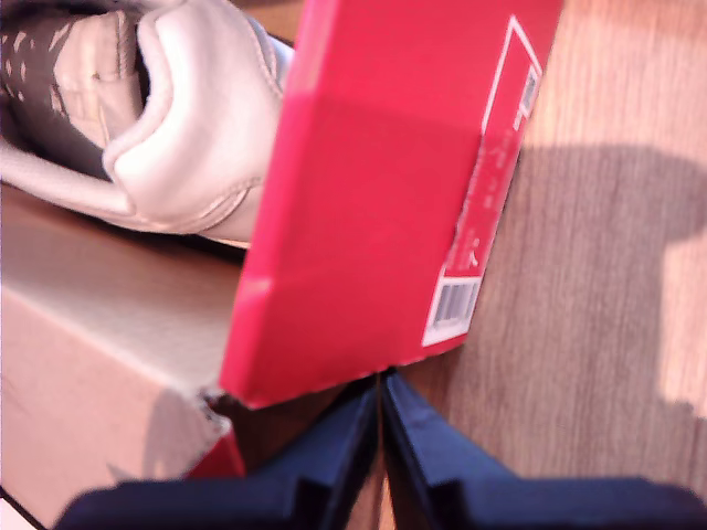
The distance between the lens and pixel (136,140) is 11.8 centimeters.
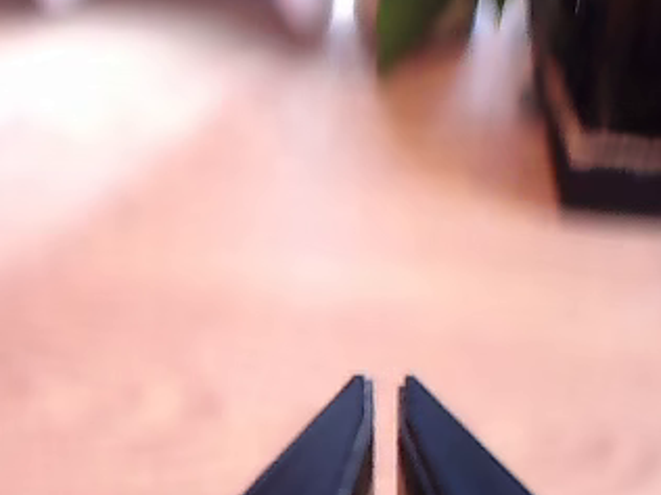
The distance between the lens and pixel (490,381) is 33.5 centimeters.
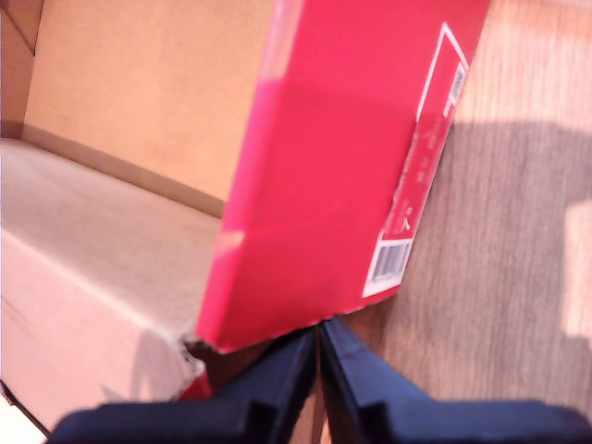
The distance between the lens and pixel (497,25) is 16.2 centimeters.
